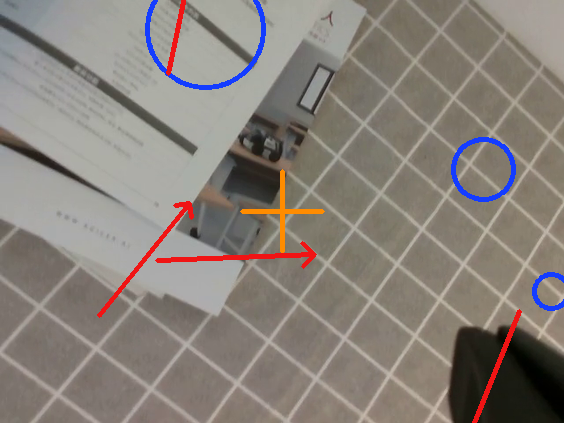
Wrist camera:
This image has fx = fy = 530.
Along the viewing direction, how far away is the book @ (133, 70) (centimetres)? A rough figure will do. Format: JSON {"value_cm": 39}
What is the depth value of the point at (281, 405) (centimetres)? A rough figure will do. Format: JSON {"value_cm": 42}
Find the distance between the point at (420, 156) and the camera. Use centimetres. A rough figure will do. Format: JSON {"value_cm": 48}
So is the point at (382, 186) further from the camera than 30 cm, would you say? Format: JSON {"value": true}
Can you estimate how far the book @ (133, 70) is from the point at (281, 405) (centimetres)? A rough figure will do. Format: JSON {"value_cm": 28}
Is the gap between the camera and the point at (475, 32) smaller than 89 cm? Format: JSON {"value": true}
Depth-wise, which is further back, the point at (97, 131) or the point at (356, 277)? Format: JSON {"value": "point at (356, 277)"}
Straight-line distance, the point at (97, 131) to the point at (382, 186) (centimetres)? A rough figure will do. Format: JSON {"value_cm": 24}
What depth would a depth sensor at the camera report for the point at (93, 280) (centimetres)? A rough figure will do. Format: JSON {"value_cm": 39}
